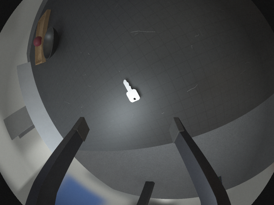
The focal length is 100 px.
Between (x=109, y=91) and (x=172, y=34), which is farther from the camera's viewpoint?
(x=109, y=91)

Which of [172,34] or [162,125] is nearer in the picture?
[172,34]

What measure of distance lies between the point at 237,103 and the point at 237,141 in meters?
1.406

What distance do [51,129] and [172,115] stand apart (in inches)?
27.35

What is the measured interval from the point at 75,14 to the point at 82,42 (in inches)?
3.61

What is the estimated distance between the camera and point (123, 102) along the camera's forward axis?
16.4cm

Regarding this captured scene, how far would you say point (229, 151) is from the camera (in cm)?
77.1

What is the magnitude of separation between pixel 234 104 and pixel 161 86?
131 mm

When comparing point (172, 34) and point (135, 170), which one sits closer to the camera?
point (172, 34)

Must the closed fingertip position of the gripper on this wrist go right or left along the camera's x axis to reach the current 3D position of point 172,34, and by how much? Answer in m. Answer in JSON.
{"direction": "right", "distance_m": 0.057}

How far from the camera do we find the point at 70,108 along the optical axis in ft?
0.788

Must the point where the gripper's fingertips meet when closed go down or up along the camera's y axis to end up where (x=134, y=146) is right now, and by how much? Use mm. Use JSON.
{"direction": "down", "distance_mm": 76}

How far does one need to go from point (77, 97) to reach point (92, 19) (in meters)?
0.181

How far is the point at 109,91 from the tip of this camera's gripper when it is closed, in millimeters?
91

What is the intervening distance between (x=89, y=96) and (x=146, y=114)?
0.127 metres

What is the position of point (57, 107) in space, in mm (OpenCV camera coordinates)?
(-316, 20, 287)

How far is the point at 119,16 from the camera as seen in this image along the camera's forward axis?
105mm

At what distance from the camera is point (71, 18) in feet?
0.408

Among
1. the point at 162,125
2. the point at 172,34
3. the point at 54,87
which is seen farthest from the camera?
the point at 54,87

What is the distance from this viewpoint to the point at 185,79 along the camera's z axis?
116 mm

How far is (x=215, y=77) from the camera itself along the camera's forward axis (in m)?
0.098

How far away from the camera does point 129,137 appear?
195 mm

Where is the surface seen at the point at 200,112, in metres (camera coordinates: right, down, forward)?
(0.098, 0.015, 0.124)

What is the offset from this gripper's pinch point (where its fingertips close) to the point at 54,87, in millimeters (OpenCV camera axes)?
(-271, -76, 143)

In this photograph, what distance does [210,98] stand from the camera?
0.111 metres

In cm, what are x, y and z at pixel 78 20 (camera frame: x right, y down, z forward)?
(-12.7, -17.6, 12.4)

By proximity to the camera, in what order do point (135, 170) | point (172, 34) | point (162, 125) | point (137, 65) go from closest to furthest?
1. point (172, 34)
2. point (137, 65)
3. point (162, 125)
4. point (135, 170)
